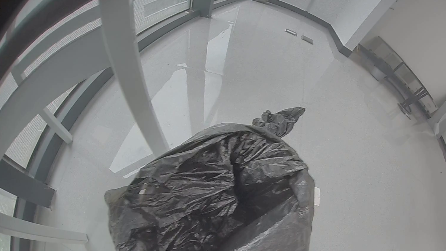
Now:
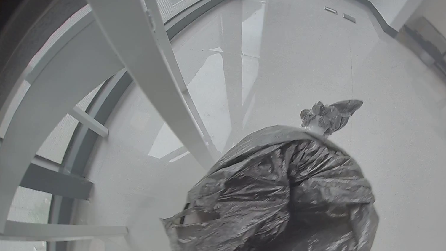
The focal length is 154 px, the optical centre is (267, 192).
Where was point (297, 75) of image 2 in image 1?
[253, 90]
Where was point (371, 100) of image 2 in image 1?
[323, 112]
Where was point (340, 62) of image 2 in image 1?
[294, 79]
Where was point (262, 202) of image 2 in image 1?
[208, 182]
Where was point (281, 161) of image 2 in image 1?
[225, 149]
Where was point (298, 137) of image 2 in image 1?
[240, 130]
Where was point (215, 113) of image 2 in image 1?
[176, 123]
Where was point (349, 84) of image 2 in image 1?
[301, 99]
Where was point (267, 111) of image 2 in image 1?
[224, 122]
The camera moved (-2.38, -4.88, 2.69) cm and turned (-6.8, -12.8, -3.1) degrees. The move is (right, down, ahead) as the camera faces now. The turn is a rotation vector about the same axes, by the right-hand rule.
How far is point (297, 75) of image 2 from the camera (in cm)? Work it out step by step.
In image 1: (253, 90)
Lens distortion: too large to triangulate
Estimated depth ~ 50.3 cm
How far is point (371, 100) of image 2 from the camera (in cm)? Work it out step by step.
In image 1: (323, 112)
Lens distortion: too large to triangulate
Estimated depth ~ 53.7 cm
